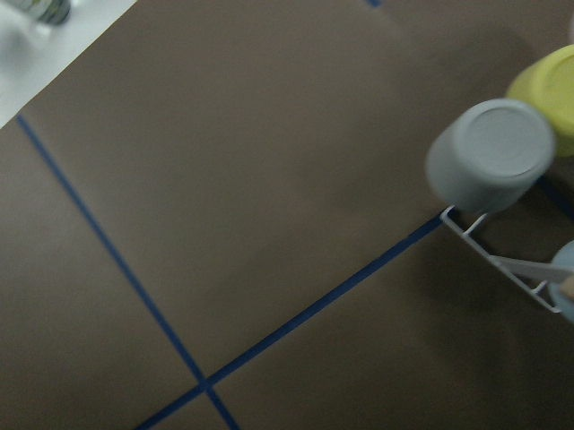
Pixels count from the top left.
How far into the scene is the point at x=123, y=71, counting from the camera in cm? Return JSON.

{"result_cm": 48.1}

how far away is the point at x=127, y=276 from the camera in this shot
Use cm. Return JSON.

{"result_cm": 47.2}

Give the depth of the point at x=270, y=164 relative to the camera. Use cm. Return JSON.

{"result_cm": 44.3}

